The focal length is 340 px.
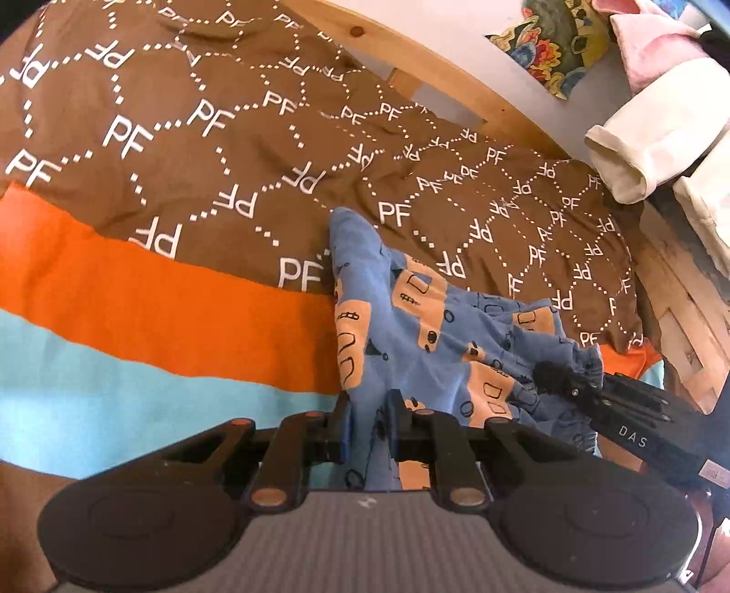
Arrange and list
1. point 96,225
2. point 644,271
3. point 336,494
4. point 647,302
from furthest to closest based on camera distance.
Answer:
point 644,271 → point 647,302 → point 96,225 → point 336,494

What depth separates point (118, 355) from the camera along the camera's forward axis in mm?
128

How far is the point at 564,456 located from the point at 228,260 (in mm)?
203

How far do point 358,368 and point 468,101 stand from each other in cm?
51.6

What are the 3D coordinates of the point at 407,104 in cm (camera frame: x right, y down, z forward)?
(5.4, -30.5, 41.5)

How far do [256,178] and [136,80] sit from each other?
5.00 inches

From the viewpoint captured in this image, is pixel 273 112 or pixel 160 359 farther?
pixel 273 112

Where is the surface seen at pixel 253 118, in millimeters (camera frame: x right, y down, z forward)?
(-90, -156, 222)

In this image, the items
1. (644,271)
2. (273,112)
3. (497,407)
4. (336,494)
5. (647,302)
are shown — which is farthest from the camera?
(644,271)

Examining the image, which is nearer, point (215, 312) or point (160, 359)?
point (160, 359)

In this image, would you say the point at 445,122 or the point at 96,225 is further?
the point at 445,122

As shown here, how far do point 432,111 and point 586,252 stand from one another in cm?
33.0

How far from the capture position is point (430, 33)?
1.338 feet

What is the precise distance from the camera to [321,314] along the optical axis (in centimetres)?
22.3

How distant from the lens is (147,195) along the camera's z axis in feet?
0.552

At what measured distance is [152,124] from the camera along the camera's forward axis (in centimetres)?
16.0

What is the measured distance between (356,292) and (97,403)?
0.471ft

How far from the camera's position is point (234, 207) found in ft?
0.720

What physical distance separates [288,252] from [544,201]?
1.397ft

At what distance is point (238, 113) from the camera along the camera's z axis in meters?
0.211

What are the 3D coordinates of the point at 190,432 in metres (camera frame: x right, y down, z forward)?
(-0.082, 0.053, 0.134)

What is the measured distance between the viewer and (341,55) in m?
0.335

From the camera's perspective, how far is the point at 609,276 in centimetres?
40.4
